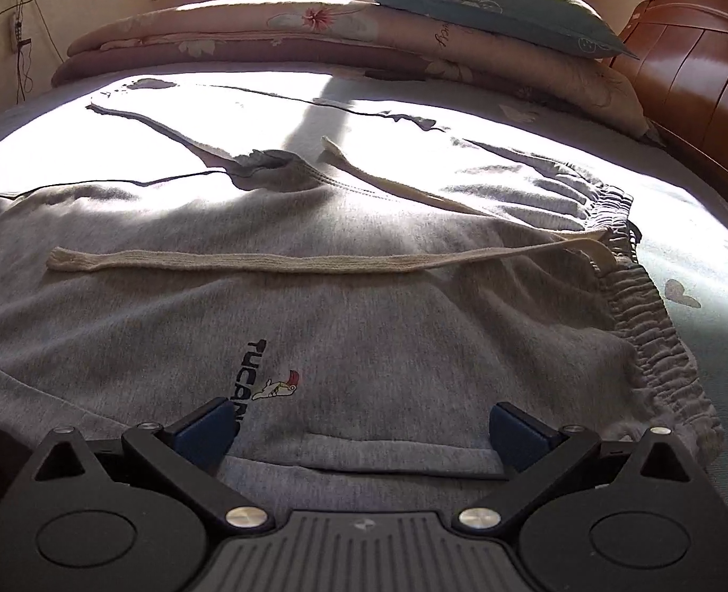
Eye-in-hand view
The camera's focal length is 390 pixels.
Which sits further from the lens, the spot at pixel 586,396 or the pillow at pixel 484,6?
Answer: The pillow at pixel 484,6
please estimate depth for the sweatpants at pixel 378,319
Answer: 18.9 cm
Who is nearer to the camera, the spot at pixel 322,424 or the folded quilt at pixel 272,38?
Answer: The spot at pixel 322,424
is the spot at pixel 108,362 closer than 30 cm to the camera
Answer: Yes
